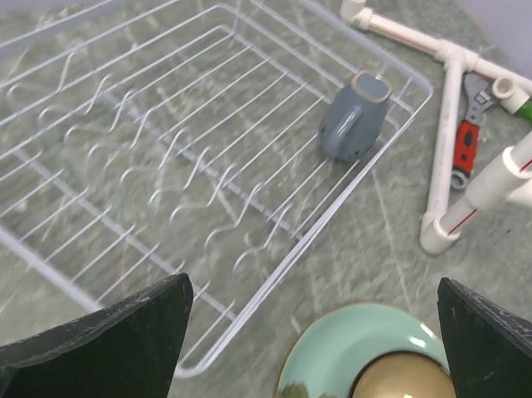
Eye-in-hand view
After a 20 centimeters push forward along its pointing axis, is the end effector still shy of the pale green round plate at [365, 331]? Return a boolean. Answer: false
left or right for the small grey mug at [354, 117] Answer: right
Tell me whether the jaws would still fall short of the small grey mug at [354, 117] once pushed 14 centimeters along their axis. Return a boolean. Answer: true
